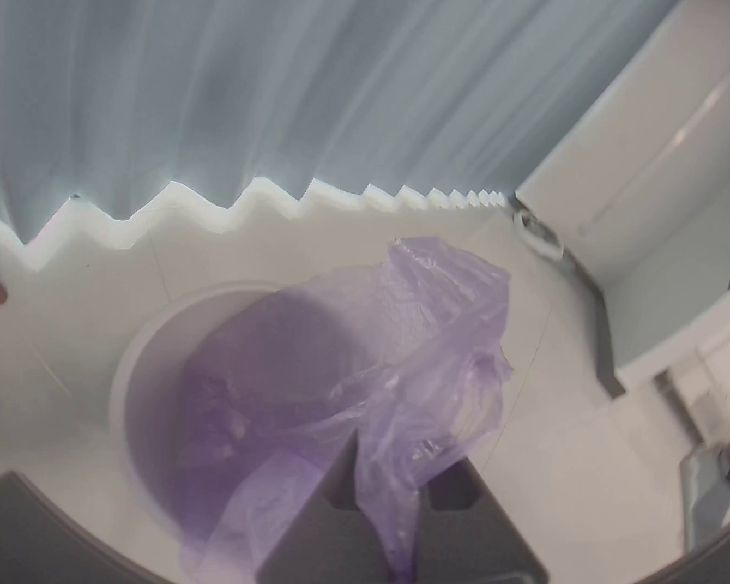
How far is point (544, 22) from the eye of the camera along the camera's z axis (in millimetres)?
498

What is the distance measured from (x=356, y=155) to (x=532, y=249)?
1.330m

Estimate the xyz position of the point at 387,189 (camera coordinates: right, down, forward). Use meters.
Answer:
(0.075, -0.346, 0.914)

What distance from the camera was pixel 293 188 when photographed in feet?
2.205

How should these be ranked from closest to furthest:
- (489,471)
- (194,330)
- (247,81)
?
(194,330) → (247,81) → (489,471)

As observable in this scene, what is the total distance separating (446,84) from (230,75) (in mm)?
540

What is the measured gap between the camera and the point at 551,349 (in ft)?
3.094

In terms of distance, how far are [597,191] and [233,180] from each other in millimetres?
2166

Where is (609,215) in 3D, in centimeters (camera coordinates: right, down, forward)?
(171.1, -48.9, 149.7)

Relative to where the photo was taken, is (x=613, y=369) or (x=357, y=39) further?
(x=613, y=369)

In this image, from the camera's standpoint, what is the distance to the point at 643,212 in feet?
4.402

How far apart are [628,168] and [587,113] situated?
482 millimetres

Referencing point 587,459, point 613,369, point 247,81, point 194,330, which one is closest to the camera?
point 194,330

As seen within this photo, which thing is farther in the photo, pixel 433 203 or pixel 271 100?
pixel 433 203

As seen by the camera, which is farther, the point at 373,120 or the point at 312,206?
the point at 312,206

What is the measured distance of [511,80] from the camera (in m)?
0.692

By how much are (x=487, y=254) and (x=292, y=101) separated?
95.6cm

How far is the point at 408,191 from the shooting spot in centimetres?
106.7

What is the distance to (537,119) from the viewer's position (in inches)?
39.92

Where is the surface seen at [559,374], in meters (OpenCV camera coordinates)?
(0.680, 0.315, 0.864)

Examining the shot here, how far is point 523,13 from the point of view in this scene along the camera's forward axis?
454mm

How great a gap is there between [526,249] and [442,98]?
1130 millimetres

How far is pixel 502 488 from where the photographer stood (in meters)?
0.503
